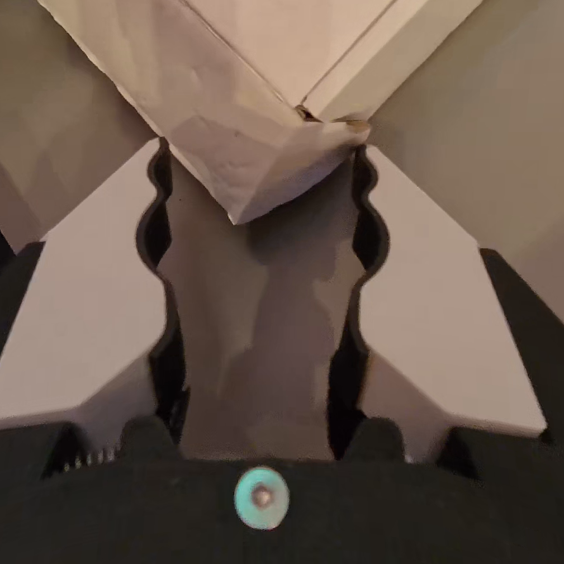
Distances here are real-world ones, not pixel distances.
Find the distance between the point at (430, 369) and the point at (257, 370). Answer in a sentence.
That's roughly 0.117m.

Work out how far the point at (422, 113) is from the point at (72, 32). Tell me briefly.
Looks like 0.135m.

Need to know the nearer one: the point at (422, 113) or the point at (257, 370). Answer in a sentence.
The point at (422, 113) is nearer the lens.

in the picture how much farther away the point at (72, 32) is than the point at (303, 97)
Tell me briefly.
Around 0.047m, I think.

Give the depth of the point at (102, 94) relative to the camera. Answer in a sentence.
I'd estimate 0.184m.

